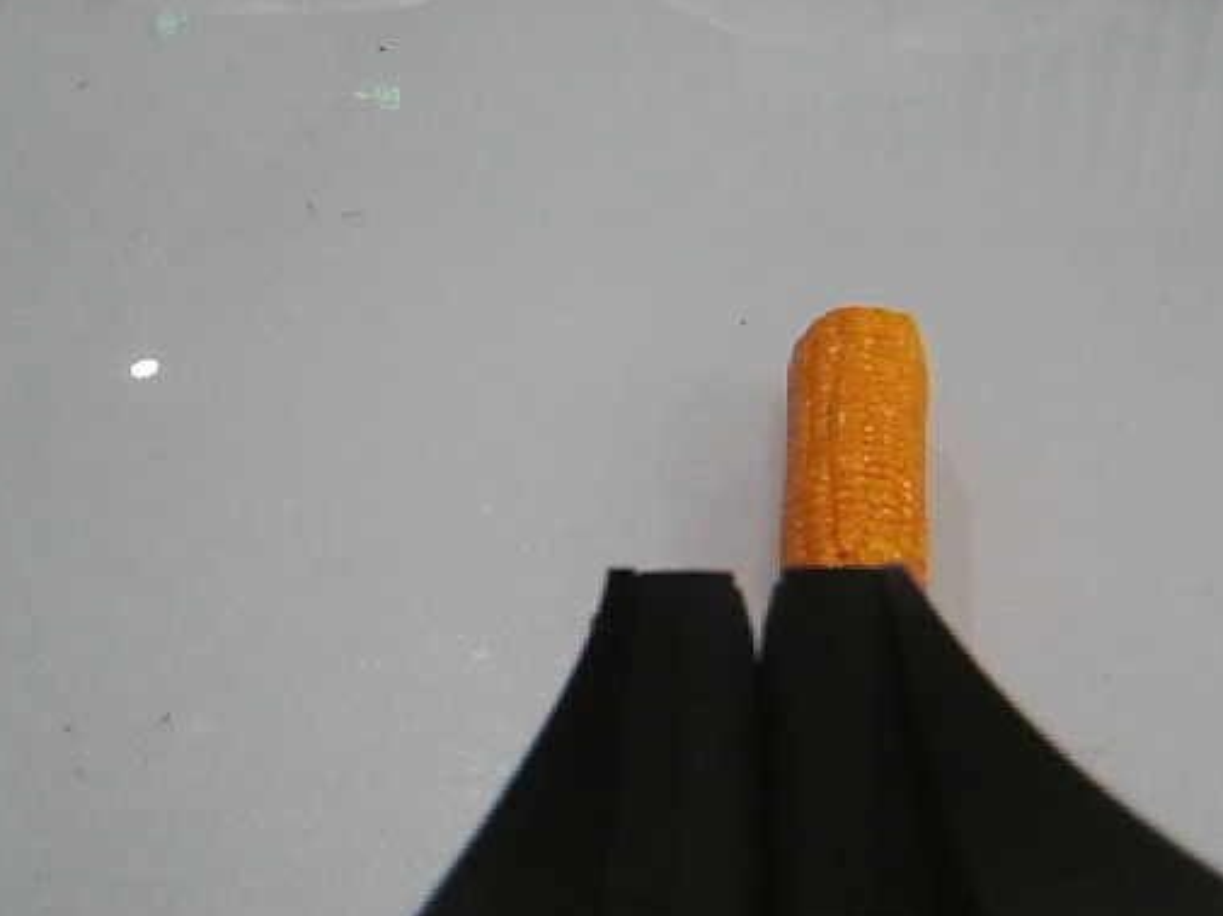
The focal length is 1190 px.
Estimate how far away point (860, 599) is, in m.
0.11
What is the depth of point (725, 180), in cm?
55.7
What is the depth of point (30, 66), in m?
0.70
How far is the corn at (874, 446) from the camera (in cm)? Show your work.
Physical size ≈ 3.9 cm
Endpoints: (789, 445), (927, 447)
Apparent size = √((927 - 789)² + (447 - 445)²) = 138 px
Depth = focal length × physical size / apparent size = 1190 × 3.9 / 138 = 33.6 cm
